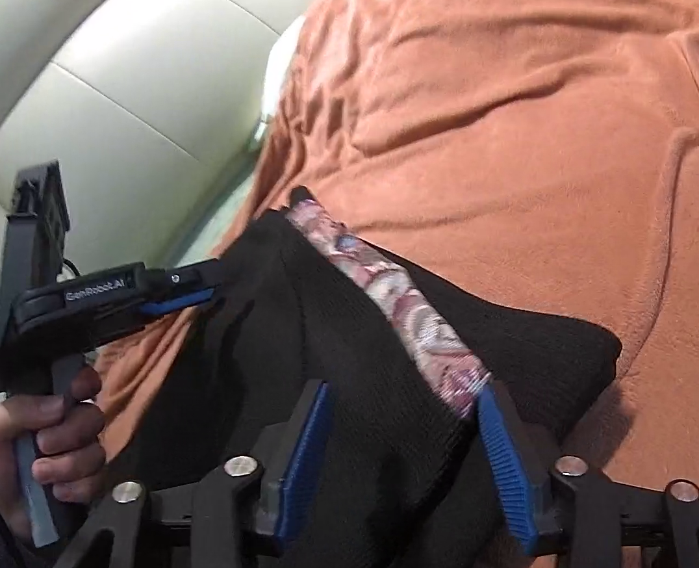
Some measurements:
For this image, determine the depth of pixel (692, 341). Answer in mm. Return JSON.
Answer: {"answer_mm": 137}
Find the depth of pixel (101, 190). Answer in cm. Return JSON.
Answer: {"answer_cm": 54}
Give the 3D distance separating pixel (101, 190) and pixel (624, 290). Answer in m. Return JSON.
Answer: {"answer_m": 0.65}
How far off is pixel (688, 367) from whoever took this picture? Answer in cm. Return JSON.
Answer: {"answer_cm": 13}
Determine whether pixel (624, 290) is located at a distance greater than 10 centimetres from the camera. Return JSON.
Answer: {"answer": true}
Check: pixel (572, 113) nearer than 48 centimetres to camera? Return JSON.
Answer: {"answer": true}
